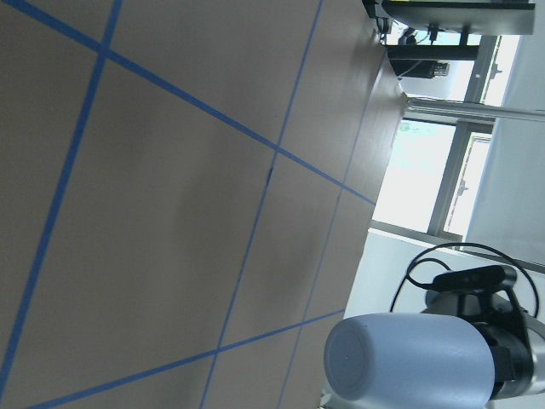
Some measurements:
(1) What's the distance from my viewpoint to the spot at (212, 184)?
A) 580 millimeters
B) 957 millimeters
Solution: A
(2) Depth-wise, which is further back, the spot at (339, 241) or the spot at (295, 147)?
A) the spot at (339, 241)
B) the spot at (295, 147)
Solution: A
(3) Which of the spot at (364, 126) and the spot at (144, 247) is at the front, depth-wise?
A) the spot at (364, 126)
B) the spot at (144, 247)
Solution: B
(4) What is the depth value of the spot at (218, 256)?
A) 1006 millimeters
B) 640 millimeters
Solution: B
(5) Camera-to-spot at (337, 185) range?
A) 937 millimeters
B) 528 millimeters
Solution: A
